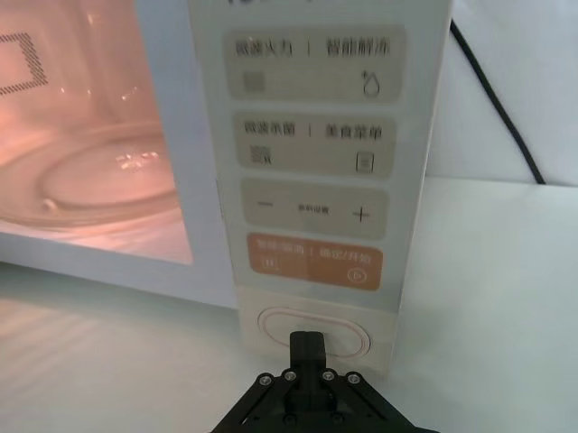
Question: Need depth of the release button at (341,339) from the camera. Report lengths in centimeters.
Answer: 17.5 cm.

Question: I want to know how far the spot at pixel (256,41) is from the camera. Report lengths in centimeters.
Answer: 11.4 cm.

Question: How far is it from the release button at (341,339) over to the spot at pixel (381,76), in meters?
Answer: 0.122 m.

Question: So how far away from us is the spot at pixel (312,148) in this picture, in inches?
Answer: 5.0 in.

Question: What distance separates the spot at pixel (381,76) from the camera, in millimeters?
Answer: 109 mm.

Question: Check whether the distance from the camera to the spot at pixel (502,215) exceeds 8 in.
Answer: Yes.

